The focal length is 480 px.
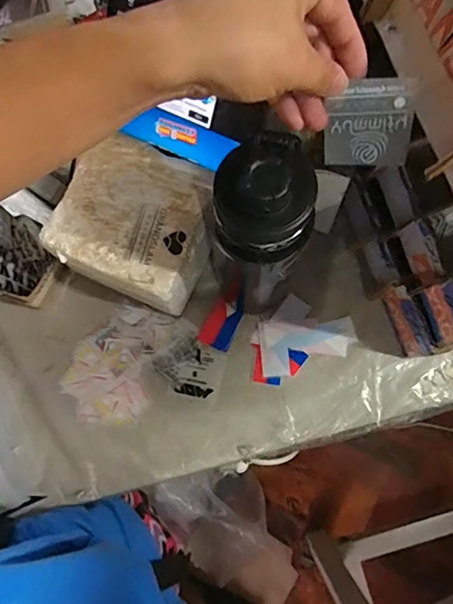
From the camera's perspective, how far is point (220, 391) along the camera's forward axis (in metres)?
0.536

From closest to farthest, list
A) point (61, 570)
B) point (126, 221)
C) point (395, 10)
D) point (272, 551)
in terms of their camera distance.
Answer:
1. point (61, 570)
2. point (395, 10)
3. point (126, 221)
4. point (272, 551)

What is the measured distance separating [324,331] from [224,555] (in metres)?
0.341

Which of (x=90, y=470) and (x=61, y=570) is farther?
(x=90, y=470)

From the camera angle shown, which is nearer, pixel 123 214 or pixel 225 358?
pixel 123 214

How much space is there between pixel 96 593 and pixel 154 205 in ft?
1.044

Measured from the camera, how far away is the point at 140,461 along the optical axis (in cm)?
52.4

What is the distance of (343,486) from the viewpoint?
117.3 cm

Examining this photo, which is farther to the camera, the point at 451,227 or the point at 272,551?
the point at 272,551

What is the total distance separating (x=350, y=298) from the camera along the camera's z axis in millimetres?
552

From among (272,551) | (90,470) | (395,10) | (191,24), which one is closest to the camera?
(191,24)

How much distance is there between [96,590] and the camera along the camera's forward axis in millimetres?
325

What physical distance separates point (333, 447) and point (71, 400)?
823 millimetres

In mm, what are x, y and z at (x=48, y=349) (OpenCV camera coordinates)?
(-204, 54, 554)

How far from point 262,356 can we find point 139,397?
0.475 feet

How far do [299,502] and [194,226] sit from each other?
92.3 centimetres

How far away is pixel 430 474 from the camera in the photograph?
1162mm

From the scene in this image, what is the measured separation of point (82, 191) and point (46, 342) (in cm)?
19.1

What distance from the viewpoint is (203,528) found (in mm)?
658

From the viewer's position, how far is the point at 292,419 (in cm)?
53.1

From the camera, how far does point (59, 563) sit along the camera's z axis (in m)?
0.301

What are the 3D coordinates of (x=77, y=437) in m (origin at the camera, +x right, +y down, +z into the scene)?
(-0.163, 0.150, 0.531)

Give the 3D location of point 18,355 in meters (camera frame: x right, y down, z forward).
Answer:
(-0.239, 0.062, 0.556)
